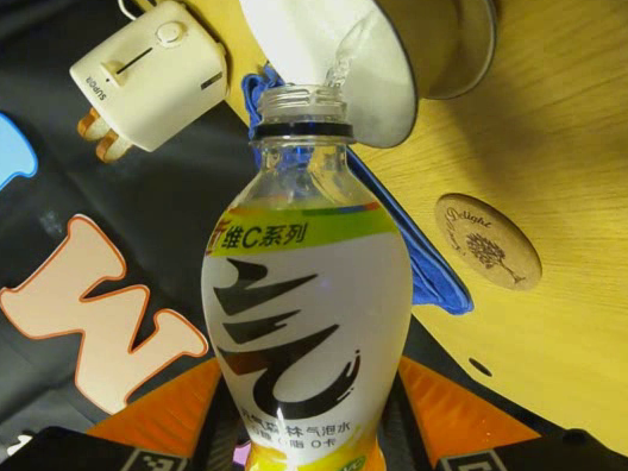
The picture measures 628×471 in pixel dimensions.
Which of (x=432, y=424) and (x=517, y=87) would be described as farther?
(x=517, y=87)

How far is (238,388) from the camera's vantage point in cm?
9.4

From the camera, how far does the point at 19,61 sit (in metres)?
0.46

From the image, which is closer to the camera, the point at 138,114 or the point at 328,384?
the point at 328,384

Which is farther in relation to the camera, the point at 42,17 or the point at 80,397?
the point at 80,397

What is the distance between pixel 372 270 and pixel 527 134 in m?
0.11

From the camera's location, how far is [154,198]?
0.58 m

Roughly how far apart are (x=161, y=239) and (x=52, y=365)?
1.232ft

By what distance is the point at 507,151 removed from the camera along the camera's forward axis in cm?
16.1

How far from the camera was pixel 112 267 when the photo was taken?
22.46 inches

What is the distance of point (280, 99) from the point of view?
3.69 inches

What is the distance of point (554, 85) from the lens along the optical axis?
0.11 meters

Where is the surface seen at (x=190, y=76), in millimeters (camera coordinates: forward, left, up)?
(337, 125, 179)

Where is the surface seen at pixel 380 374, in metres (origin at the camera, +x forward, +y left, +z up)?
(0.095, -0.018, -0.043)

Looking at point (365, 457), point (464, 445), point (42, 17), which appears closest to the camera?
point (464, 445)

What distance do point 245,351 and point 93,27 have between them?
0.72 metres

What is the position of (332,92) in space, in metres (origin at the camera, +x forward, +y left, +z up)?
(0.095, -0.005, 0.043)

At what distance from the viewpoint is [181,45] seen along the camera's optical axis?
315mm

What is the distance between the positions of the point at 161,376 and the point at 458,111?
0.67 metres

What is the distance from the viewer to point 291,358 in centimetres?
8.5

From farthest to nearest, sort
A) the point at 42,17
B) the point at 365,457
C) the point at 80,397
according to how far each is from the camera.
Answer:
the point at 80,397 → the point at 42,17 → the point at 365,457

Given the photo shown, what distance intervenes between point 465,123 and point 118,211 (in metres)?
0.56

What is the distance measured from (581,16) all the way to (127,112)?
36.8 cm
